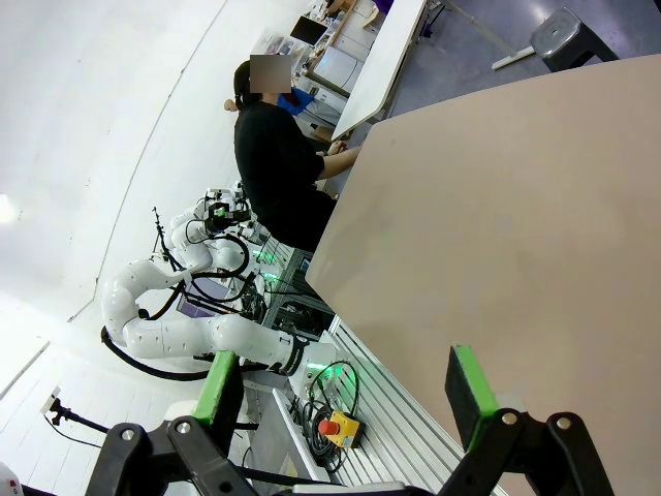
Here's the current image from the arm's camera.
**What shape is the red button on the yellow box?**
The red button is round.

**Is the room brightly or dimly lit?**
Brightly lit

**How far from the surface at (191,337) is the surface at (354,51)? Use m. Answer in a sentence.**
In the real scene, the surface at (354,51) and the surface at (191,337) are separated by 4.17 metres, point to point.

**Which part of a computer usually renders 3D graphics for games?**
The graphics card (GPU)

**Estimate the real-world distance between the tan table at (496,228) and the surface at (651,268). Use m. Answer in a sentence.**
The actual distance between the tan table at (496,228) and the surface at (651,268) is close to 0.27 metres.

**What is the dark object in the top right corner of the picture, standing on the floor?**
A plastic stool

**depth from camera for the surface at (417,60)
Use m. Answer in a sentence.**
The surface at (417,60) is at a depth of 3.63 metres.

**Does the surface at (121,29) lie farther from the camera than the tan table at (496,228)?**
yep

